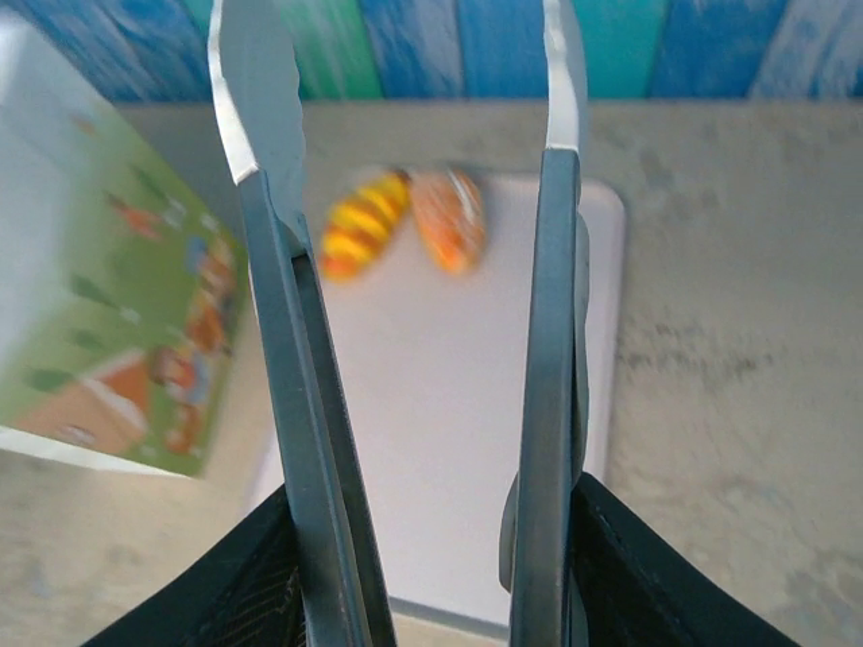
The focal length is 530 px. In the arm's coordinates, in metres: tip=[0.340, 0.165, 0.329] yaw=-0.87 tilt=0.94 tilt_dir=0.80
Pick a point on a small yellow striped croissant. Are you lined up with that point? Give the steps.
Small yellow striped croissant: at (364, 219)
Spot straight below the gripper: (506, 557)
Offset right in the image ~ -0.107 m
Offset up in the image ~ 0.279 m
Image right, in the arm's axes = (cos(yaw), sin(yaw)) = (cos(-0.87), sin(-0.87)) = (0.645, -0.764)
Image up, in the arm's axes = (-sin(yaw), cos(yaw)) = (0.764, 0.645)
Move = offset right * image right + offset up * image up = -0.107 * (0.645, -0.764) + 0.279 * (0.764, 0.645) = (0.144, 0.262) m
Target = tip + move = (0.340, 0.165) + (0.144, 0.262) = (0.484, 0.427) m
Distance to move = sqrt(0.144**2 + 0.262**2) = 0.299 m
Lined up (within 0.02 m)? 0.299 >= 0.02, so no
